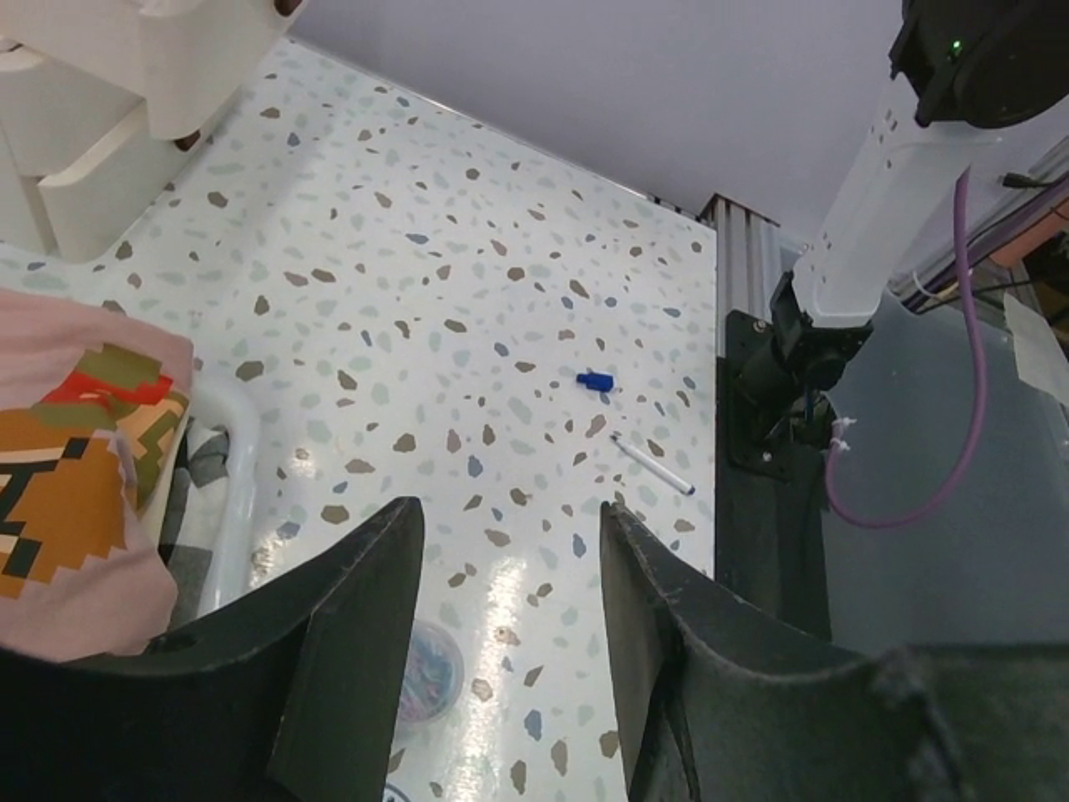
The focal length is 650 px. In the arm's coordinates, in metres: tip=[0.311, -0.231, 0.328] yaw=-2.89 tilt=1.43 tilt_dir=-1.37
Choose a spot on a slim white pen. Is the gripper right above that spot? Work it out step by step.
Slim white pen: at (632, 451)
Where the gripper would land: (356, 711)
Offset right in the picture ≈ 0.206 m
Offset up in the picture ≈ 0.221 m
Picture right, in the arm's axes = (cos(yaw), sin(yaw)) = (cos(-2.89), sin(-2.89)) = (-0.969, -0.249)
Picture up, in the arm's axes = (-sin(yaw), cos(yaw)) = (0.249, -0.969)
Move = offset right × picture right + offset up × picture up = 0.206 × (-0.969, -0.249) + 0.221 × (0.249, -0.969) = (-0.145, -0.265) m
Target = tip + move = (0.311, -0.231) + (-0.145, -0.265) = (0.166, -0.496) m
Length of the move = √((-0.145)² + (-0.265)²) = 0.302 m
Lined up (within 0.02 m)? 0.302 ≥ 0.02, so no
